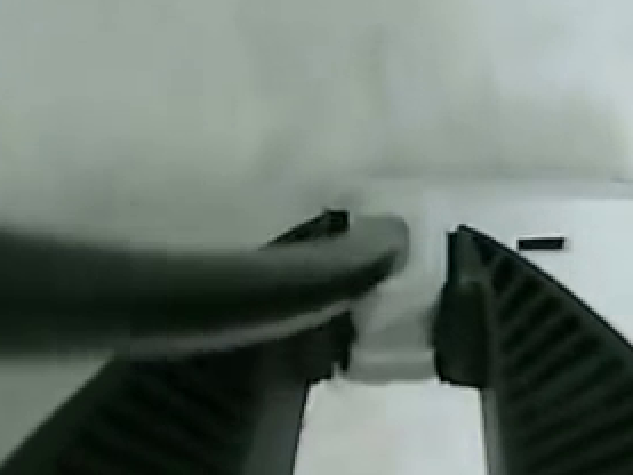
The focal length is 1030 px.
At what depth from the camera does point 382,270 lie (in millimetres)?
128

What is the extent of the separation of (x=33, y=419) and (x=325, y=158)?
60 millimetres

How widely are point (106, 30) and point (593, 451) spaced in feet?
0.35

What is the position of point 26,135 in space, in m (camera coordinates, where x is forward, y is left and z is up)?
(0.168, 0.045, 0.016)

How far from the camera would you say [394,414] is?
163mm

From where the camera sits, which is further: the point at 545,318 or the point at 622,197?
the point at 622,197

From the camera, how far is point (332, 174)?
16.2 centimetres

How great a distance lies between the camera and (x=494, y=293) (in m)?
0.12

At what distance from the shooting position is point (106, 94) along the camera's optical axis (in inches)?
6.54

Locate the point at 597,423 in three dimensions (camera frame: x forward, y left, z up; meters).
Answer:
(0.098, -0.026, -0.017)

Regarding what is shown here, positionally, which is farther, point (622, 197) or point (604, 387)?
point (622, 197)

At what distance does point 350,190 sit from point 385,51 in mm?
23

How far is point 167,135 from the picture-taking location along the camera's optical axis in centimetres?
16.5

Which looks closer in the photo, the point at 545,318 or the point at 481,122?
the point at 545,318

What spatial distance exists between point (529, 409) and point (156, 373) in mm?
37

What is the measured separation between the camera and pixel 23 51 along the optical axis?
0.17 metres

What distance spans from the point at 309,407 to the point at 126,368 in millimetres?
62

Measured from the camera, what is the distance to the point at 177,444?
9.8 cm

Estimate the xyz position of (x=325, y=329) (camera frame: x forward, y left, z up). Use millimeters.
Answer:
(121, -1, -11)

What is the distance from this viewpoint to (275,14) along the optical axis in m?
0.16
